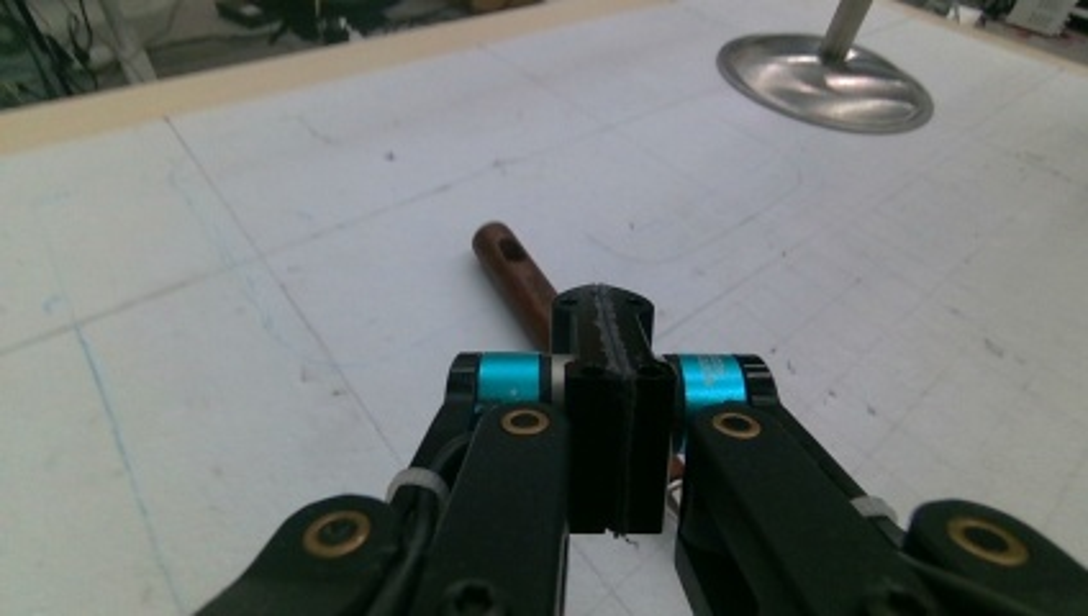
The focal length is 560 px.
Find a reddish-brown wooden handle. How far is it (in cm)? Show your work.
Position in the image: (506, 263)
Edges: (504, 294), (541, 270)
Size in pixels = √((541 − 504)² + (294 − 270)²) = 44 px
Physical size ≈ 1.7 cm
Depth = focal length × physical size / size in pixels = 560 × 1.7 / 44 = 21.6 cm
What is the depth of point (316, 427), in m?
0.179
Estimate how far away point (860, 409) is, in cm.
20.1
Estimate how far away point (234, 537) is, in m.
0.154
